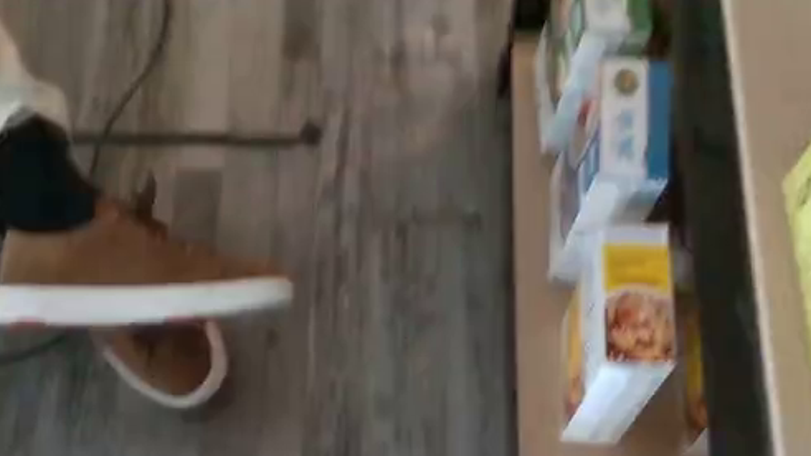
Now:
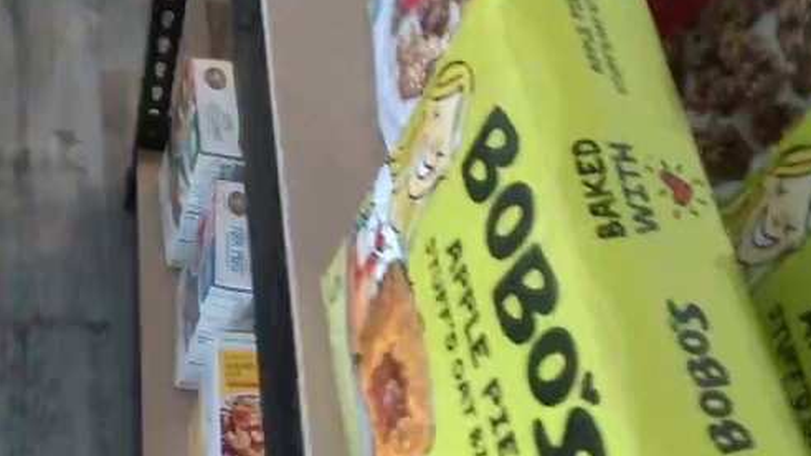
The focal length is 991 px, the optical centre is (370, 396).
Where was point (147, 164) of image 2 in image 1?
[523, 46]
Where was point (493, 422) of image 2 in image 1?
out of view
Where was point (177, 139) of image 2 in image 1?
[558, 15]
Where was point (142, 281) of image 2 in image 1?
[517, 173]
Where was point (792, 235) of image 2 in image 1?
out of view
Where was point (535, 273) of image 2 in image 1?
out of view
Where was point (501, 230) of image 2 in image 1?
out of view
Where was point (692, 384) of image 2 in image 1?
out of view
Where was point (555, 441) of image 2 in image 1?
out of view
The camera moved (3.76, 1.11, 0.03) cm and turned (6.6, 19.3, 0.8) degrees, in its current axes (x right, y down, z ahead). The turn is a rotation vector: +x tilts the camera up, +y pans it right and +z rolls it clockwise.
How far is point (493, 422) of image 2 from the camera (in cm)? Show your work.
In image 1: out of view, so can't triangulate
Depth ≈ 25.4 cm
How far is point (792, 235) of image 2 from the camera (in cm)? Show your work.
In image 1: out of view, so can't triangulate
Depth ≈ 31.6 cm
